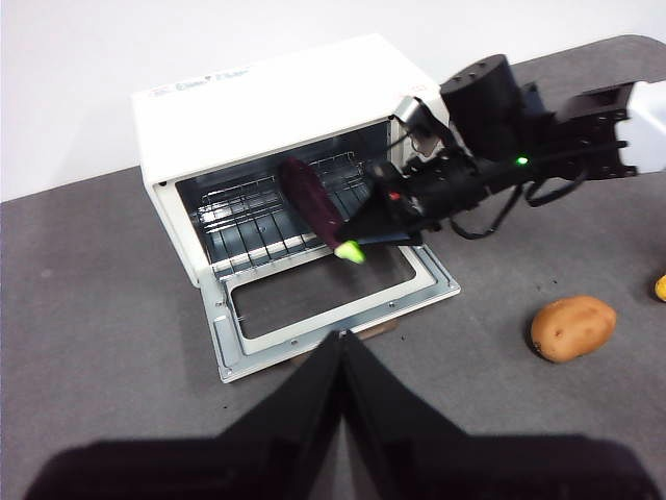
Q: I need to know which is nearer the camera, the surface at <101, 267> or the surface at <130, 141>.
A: I'd say the surface at <101, 267>.
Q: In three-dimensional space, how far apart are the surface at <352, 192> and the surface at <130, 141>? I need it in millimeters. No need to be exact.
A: approx 430 millimeters
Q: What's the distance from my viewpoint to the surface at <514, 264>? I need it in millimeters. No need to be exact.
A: It's 634 millimeters away.
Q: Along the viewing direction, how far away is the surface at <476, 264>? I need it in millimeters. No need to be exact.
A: The surface at <476, 264> sits about 639 millimeters away.
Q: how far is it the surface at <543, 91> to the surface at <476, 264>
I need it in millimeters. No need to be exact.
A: Estimated: 479 millimeters.
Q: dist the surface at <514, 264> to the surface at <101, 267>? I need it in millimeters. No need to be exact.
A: approx 588 millimeters
